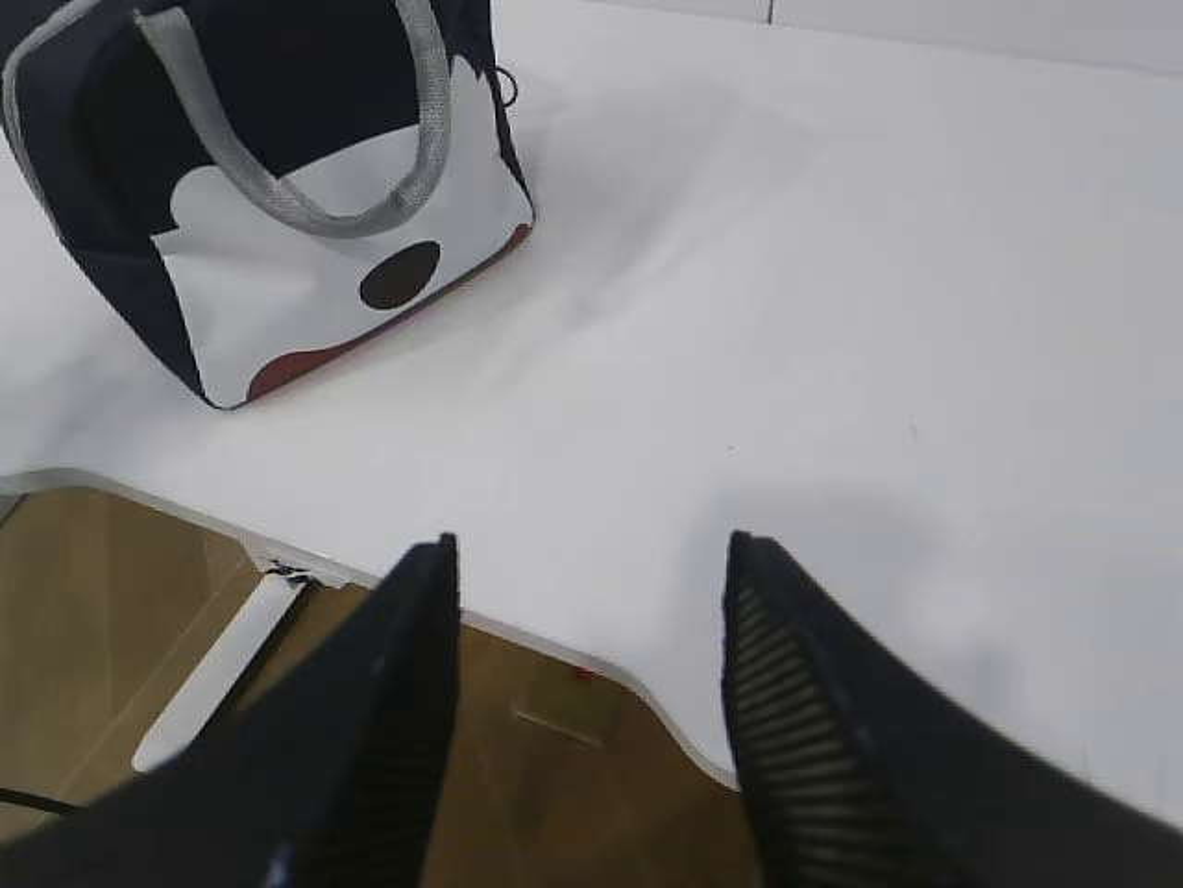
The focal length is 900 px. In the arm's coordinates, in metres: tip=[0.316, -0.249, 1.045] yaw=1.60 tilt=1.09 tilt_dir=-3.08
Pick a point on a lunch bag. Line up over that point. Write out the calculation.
Lunch bag: at (261, 185)
Spot straight below the gripper: below the image
Offset right in the image ≈ -0.148 m
Offset up in the image ≈ 0.279 m
Image right, in the arm's axes = (cos(yaw), sin(yaw)) = (cos(1.60), sin(1.60)) = (-0.029, 1.000)
Image up, in the arm's axes = (-sin(yaw), cos(yaw)) = (-1.000, -0.029)
Move = offset right × image right + offset up × image up = -0.148 × (-0.029, 1.000) + 0.279 × (-1.000, -0.029) = (-0.275, -0.156) m
Goal = tip + move = (0.316, -0.249) + (-0.275, -0.156) = (0.041, -0.405) m
Distance to move = √((-0.275)² + (-0.156)²) = 0.316 m
Already lined up (within 0.02 m)? 0.316 ≥ 0.02, so no
